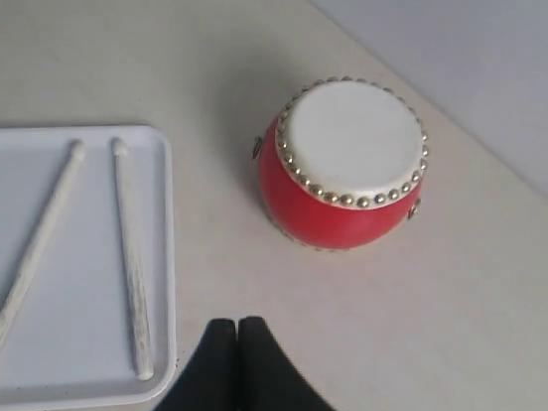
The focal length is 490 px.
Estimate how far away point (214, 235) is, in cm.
45.8
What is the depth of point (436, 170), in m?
0.510
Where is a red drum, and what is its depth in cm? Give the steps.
Position in the image: (342, 166)
Edge pixels: (324, 247), (359, 79)
Apparent size = √((359 − 324)² + (247 − 79)²) = 172 px
True size ≈ 14.3 cm
Distance = focal length × true size / apparent size = 490 × 14.3 / 172 = 40.7 cm
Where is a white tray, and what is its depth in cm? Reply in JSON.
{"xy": [66, 357], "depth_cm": 40.1}
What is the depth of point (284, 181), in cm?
38.8
